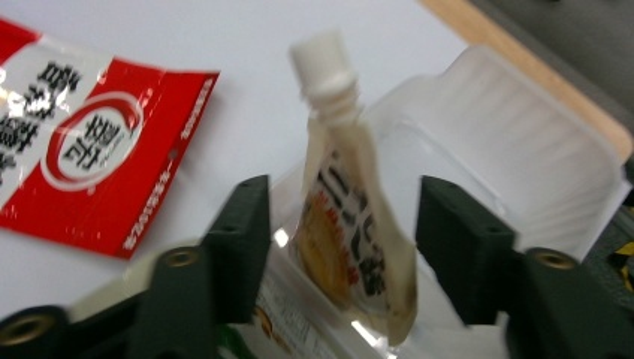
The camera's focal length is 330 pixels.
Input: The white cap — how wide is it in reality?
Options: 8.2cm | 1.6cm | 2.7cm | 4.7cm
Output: 1.6cm
